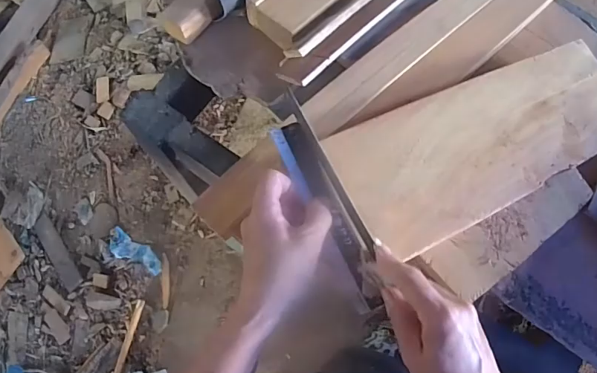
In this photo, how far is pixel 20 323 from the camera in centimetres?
112.1

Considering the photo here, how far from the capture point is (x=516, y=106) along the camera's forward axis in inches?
17.68

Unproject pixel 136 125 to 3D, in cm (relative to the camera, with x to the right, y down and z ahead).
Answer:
(-19.7, -7.4, 52.8)

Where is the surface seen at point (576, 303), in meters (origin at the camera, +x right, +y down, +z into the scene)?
(0.286, 0.123, 0.402)

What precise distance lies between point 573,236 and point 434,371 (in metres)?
0.244

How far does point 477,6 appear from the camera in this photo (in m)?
0.508

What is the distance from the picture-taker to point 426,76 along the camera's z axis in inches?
18.32

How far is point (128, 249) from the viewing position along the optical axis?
3.867ft

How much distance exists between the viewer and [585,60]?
18.61 inches

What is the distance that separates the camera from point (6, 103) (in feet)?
4.359

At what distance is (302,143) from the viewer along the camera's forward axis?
43.3 cm

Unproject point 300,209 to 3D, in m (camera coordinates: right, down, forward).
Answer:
(0.002, 0.021, 0.406)

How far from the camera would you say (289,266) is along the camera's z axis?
1.167 feet
